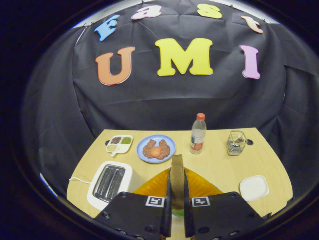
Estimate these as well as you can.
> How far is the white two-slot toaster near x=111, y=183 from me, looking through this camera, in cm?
around 22.3 cm
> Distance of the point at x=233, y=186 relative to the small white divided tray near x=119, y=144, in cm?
around 61.5 cm
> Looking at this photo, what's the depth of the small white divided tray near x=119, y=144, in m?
around 0.569 m
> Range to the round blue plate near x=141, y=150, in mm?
around 530 mm
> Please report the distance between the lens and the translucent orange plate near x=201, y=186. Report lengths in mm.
around 80 mm
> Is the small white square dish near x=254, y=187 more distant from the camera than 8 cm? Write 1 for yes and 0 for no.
1
